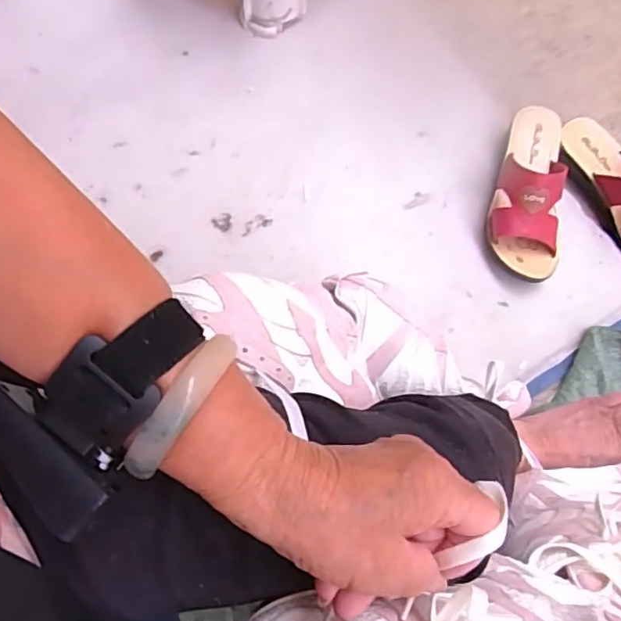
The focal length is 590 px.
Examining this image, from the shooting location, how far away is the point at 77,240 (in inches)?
8.34

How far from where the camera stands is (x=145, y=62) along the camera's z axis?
85.7 cm

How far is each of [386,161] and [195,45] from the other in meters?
0.317

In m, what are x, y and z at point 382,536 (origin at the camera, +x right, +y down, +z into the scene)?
(0.028, 0.088, 0.224)

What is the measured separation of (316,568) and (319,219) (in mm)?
604

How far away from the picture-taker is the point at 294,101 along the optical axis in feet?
2.741

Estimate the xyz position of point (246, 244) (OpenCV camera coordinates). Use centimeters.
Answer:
(-8.3, -8.3, 77.3)

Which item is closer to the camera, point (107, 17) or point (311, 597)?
point (311, 597)

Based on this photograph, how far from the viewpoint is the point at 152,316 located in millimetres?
220

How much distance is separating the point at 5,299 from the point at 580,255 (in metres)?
0.723

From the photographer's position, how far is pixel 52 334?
0.681 feet

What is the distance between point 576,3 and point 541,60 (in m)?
0.121

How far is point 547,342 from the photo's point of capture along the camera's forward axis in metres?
0.739

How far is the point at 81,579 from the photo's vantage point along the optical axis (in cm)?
28.4

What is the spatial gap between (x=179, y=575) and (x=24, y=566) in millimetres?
77

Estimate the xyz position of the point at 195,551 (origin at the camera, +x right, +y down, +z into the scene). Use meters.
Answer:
(-0.059, 0.124, 0.292)

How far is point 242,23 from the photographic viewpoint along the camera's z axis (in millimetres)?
879

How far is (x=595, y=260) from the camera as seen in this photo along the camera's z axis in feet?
2.532

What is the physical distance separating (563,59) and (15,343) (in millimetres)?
872

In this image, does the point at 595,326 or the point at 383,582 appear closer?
the point at 383,582

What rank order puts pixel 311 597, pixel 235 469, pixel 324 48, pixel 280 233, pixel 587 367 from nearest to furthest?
pixel 235 469 → pixel 311 597 → pixel 587 367 → pixel 280 233 → pixel 324 48

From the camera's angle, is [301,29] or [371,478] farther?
[301,29]

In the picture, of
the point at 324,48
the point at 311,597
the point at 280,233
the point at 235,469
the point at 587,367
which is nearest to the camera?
the point at 235,469
